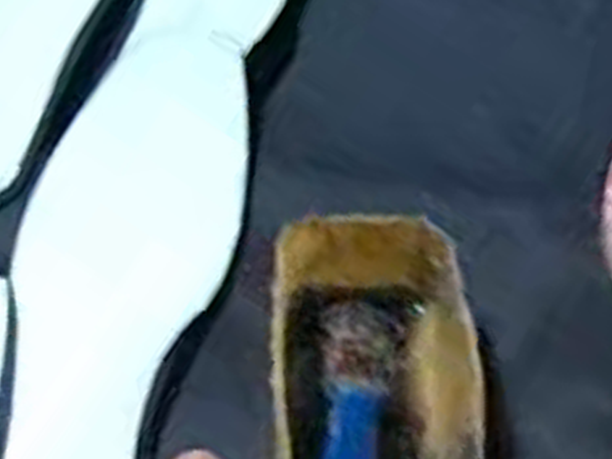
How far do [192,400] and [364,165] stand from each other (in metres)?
0.148

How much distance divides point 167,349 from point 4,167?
4.79 inches

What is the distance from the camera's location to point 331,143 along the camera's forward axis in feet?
1.919

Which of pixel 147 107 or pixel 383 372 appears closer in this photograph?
pixel 383 372

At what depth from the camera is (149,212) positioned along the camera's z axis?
53.5 centimetres

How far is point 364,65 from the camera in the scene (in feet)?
2.033

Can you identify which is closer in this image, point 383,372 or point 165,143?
point 383,372

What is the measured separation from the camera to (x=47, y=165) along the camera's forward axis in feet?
1.768

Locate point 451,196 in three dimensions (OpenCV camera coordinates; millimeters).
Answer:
(68, -15, 585)

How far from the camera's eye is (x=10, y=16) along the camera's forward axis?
0.588 m

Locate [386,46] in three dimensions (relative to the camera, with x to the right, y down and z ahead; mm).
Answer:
(40, -92, 630)

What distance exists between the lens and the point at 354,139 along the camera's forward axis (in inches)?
23.25

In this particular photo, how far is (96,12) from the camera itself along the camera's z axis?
594 millimetres

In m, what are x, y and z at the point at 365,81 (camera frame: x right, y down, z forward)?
(0.029, -0.073, 0.614)

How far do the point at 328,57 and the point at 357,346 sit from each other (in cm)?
17.7

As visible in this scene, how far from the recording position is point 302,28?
2.043 ft

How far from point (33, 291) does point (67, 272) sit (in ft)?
0.054

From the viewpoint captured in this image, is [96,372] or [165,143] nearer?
[96,372]

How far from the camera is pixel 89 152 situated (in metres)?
0.543

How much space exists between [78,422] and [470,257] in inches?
7.59
